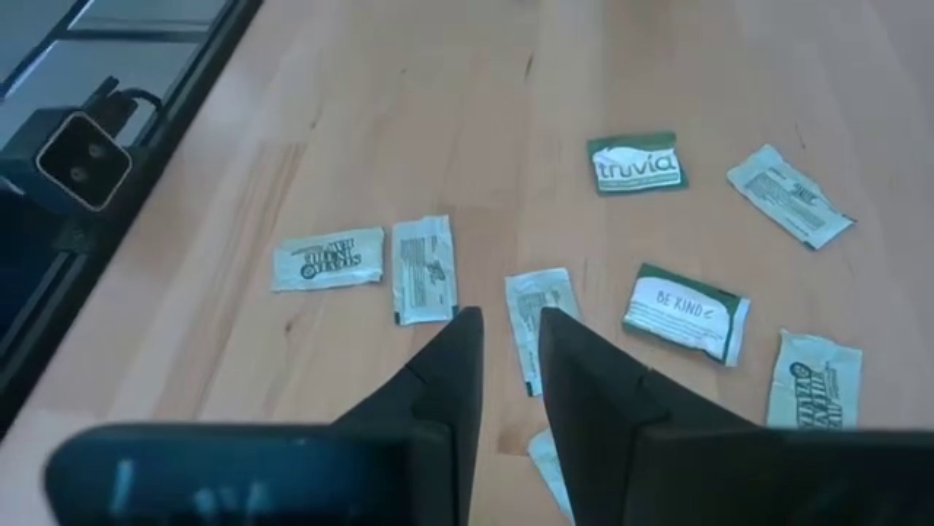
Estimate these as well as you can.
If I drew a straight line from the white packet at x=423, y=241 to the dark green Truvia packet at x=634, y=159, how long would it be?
13.1 centimeters.
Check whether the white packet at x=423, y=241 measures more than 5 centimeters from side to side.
No.
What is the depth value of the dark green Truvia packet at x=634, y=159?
27.5 centimeters.
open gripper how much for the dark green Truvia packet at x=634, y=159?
4.8 centimeters.
